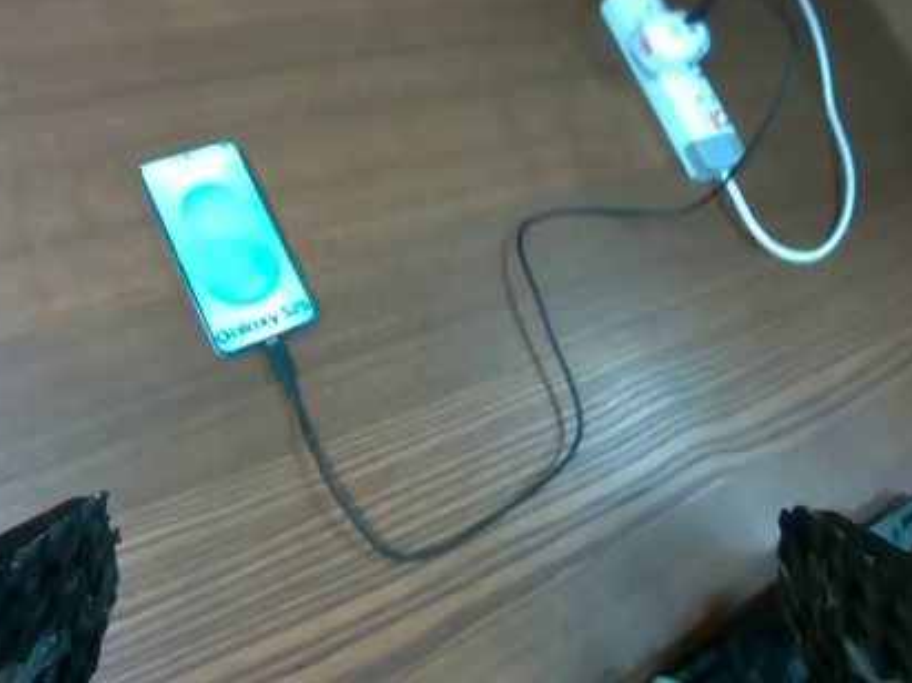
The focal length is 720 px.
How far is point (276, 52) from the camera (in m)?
0.56
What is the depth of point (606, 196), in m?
0.62
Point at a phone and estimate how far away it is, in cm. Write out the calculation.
Position in the image: (242, 273)
Opposite edges: (181, 263), (273, 224)
Size in the image = √((273 − 181)² + (263 − 224)²) = 100 px
Actual size ≈ 6.5 cm
Distance from the camera = focal length × actual size ÷ size in the image = 720 × 6.5 ÷ 100 = 46.8 cm
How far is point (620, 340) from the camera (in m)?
0.57
